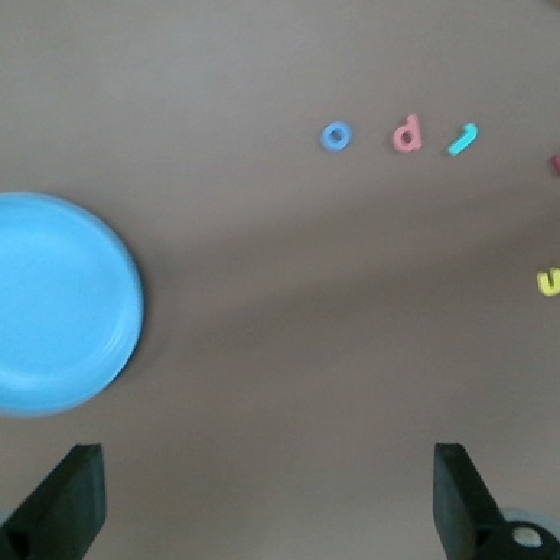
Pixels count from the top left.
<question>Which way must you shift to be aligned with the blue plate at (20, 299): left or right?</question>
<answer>Left</answer>
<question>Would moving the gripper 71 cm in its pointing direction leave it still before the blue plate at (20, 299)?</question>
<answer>No</answer>
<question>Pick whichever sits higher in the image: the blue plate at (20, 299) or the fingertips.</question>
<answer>The blue plate at (20, 299)</answer>
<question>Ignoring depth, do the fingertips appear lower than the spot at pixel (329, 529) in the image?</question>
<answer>No</answer>
